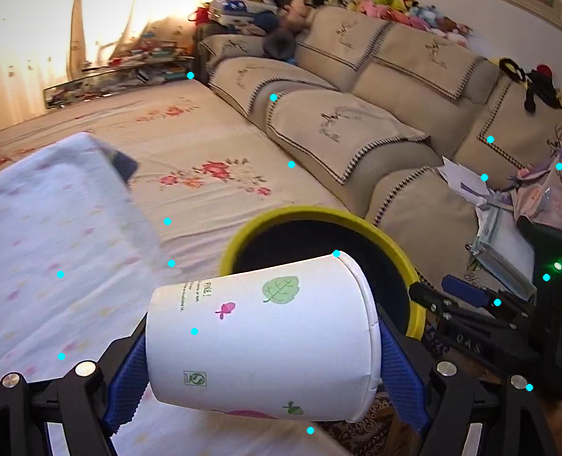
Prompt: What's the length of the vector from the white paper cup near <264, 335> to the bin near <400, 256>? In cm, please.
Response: 28.9 centimetres.

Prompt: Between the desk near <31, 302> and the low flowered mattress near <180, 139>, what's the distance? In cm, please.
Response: 131.8 centimetres.

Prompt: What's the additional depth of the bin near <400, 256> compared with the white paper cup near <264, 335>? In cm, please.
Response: 24.5 centimetres.

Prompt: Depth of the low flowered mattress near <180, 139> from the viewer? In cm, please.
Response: 134.1 centimetres.

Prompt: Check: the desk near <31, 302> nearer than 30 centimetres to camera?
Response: Yep.

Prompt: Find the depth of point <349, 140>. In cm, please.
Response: 102.2 centimetres.

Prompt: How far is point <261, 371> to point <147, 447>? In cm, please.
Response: 11.8 centimetres.

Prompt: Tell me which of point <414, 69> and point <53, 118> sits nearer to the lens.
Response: Point <414, 69>.

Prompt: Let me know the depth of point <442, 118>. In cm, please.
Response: 115.2 centimetres.

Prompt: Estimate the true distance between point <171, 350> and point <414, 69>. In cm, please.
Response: 162.2 centimetres.

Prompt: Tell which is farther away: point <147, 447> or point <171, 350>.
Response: Point <147, 447>.

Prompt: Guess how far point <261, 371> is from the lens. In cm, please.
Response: 8.7 centimetres.

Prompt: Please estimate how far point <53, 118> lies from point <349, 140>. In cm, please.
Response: 194.3 centimetres.

